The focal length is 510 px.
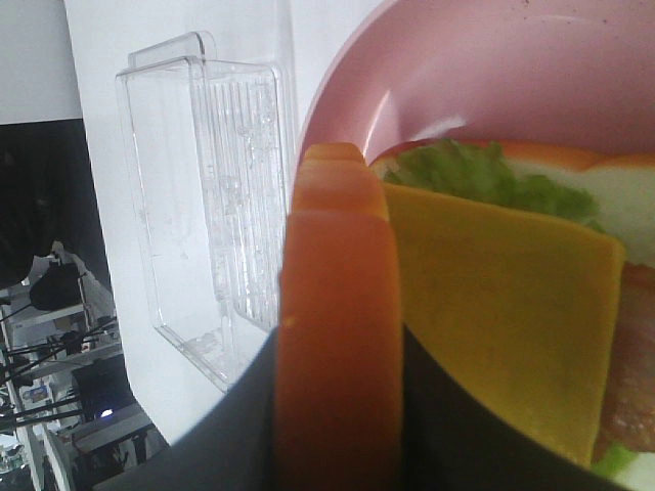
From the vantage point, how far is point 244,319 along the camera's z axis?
0.376 meters

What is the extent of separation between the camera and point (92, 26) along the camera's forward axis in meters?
0.535

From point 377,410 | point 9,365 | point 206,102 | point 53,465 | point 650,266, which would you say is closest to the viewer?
point 377,410

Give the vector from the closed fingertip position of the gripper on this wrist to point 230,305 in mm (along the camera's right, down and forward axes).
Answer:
(-74, 28, 271)

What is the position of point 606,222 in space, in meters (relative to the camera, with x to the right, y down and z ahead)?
(0.070, -0.001, 0.129)

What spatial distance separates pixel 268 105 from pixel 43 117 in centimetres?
48.2

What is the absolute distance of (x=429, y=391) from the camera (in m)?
0.085

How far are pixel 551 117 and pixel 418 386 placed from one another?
10.8 centimetres

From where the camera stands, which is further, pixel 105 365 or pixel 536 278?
pixel 105 365

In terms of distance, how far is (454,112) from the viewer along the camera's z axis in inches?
7.31

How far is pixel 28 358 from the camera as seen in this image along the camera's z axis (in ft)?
12.282

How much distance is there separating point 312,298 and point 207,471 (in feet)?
0.086

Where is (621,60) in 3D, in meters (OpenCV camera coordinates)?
(0.079, -0.045, 0.139)

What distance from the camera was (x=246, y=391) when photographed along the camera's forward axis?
0.287ft

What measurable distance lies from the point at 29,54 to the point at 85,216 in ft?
1.690

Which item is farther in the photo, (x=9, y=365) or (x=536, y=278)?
(x=9, y=365)

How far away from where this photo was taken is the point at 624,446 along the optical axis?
127 millimetres

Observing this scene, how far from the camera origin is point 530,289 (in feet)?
0.455

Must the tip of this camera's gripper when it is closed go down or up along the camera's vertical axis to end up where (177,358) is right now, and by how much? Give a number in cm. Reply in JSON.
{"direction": "down", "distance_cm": 10.4}

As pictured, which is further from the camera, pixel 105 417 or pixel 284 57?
pixel 105 417

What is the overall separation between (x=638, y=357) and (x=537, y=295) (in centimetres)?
2.7

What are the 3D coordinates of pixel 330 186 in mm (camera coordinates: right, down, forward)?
(1, -8, 99)

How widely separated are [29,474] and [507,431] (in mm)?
3474

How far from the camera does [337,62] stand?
19.5 cm

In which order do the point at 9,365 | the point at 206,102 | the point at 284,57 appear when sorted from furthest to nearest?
the point at 9,365
the point at 206,102
the point at 284,57

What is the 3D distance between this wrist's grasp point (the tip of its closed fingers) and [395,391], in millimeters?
47

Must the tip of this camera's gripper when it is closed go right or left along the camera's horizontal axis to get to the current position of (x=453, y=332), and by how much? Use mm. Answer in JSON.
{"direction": "right", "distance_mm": 40}
